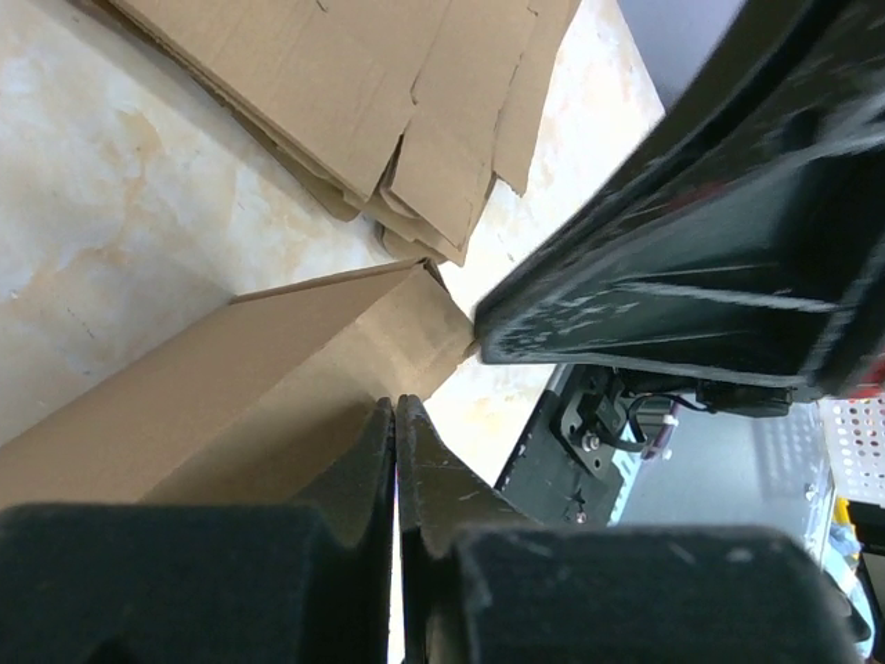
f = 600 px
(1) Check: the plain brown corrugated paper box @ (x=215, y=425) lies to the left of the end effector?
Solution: yes
